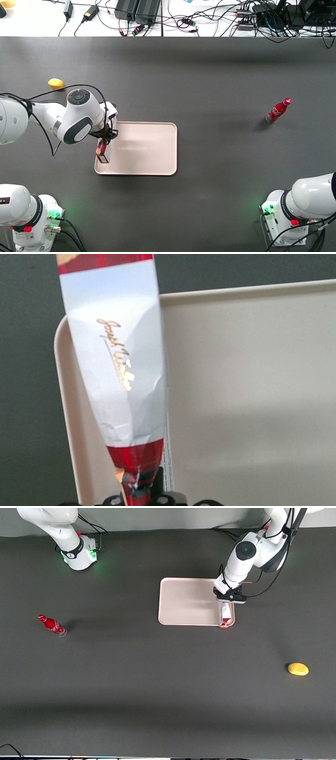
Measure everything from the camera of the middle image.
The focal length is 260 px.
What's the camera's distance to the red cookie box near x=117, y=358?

104 millimetres

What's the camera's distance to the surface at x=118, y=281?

102 millimetres

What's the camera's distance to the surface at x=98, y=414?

109 millimetres

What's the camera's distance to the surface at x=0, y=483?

214 millimetres

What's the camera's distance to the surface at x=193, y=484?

223 millimetres

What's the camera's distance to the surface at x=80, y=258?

101 millimetres

